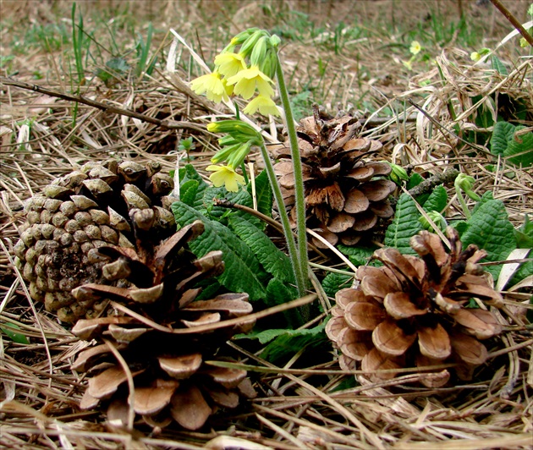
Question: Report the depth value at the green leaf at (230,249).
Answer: The camera depth at the green leaf at (230,249) is 27.3 centimeters.

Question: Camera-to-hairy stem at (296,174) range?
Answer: The hairy stem at (296,174) is at a depth of 25.2 centimeters.

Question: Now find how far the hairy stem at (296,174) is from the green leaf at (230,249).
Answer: The 3D distance between the green leaf at (230,249) and the hairy stem at (296,174) comes to 4.0 centimeters.

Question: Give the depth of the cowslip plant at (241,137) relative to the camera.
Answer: The distance between the lens and the cowslip plant at (241,137) is 24.8 centimeters.

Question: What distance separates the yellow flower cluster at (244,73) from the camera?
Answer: From the lens, the yellow flower cluster at (244,73) is about 23.2 centimeters away.

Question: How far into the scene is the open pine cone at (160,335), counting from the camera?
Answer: The z-distance from the camera to the open pine cone at (160,335) is 22.6 centimeters.

